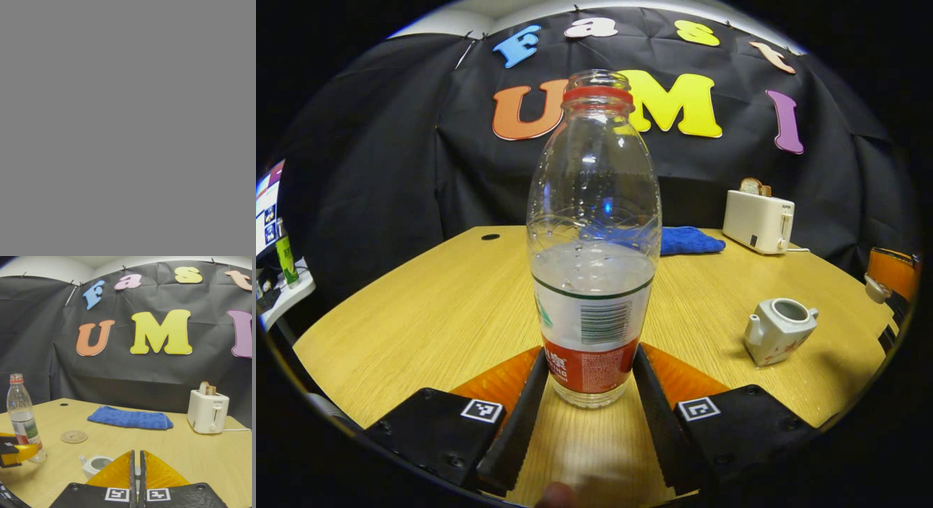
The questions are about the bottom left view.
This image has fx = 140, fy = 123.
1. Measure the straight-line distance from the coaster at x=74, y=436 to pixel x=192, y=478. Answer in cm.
Approx. 37.2 centimeters.
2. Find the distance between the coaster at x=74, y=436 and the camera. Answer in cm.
Approx. 39.4 centimeters.
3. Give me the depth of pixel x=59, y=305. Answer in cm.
Approx. 110.6 centimeters.
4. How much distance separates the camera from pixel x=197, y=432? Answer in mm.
Approx. 437 millimeters.
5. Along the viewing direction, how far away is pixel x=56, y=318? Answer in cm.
Approx. 110.4 centimeters.
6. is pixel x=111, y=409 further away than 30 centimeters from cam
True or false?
True.
